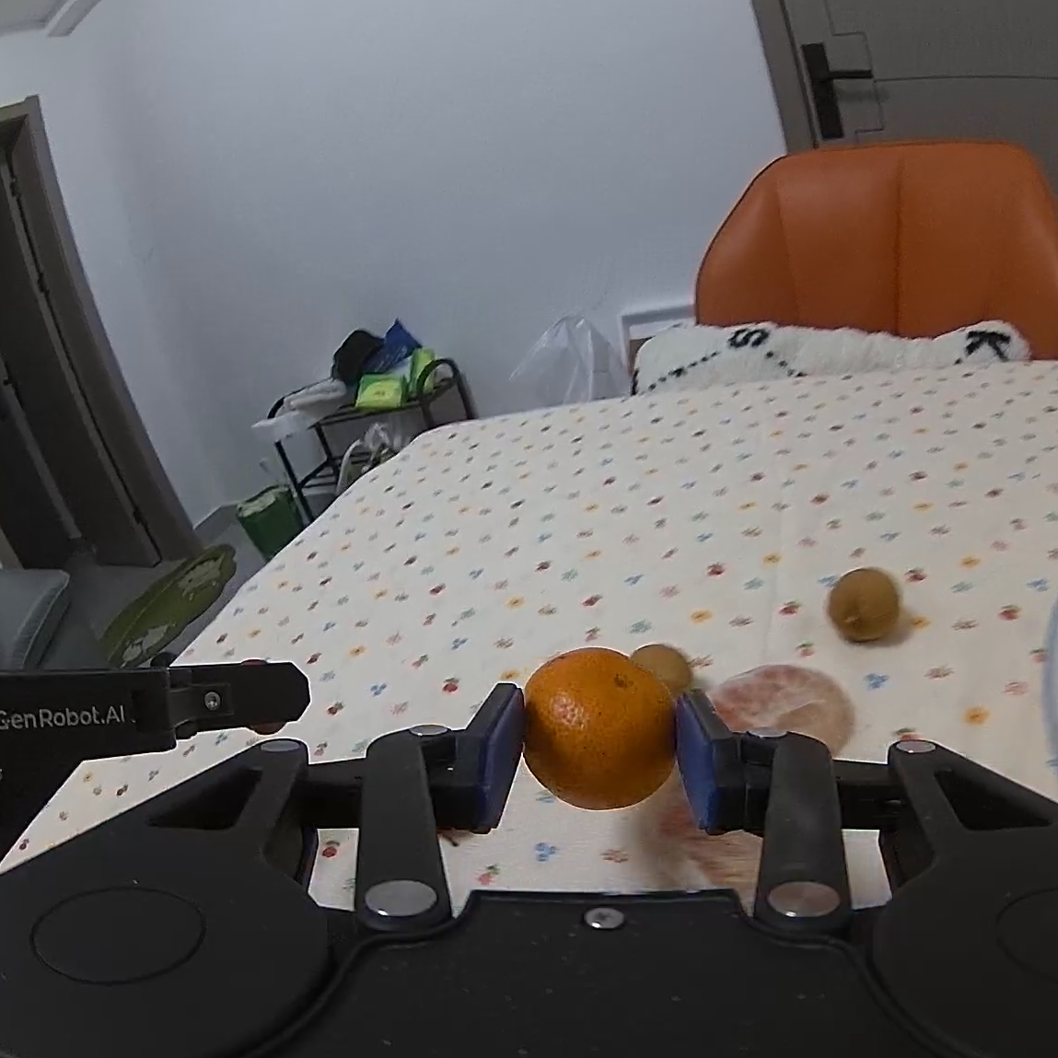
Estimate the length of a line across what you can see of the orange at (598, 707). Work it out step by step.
Real size ~ 3.3 cm
Edge pixels: (598, 648), (598, 808)
Apparent size = 808 - 648 = 160 px
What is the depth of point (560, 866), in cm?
19.2
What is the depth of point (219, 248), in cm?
192.3
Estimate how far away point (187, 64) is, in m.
1.56
